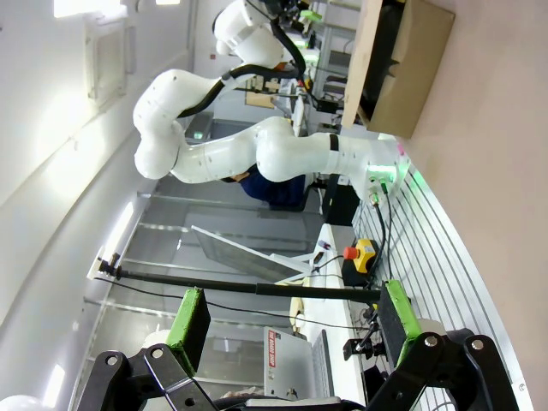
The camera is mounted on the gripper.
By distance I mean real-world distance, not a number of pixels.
1. Say how far the spot at pixel 396,86 is from the spot at pixel 39,68.
Approx. 83.5 inches
2. Give the depth of the spot at pixel 53,345 relative to the camera.
Approx. 74.2 inches
3. How far back from the lens is the spot at pixel 44,233?
Approx. 71.1 inches
4. Need to know if the spot at pixel 39,68 is further from the camera than the spot at pixel 327,241.
Yes
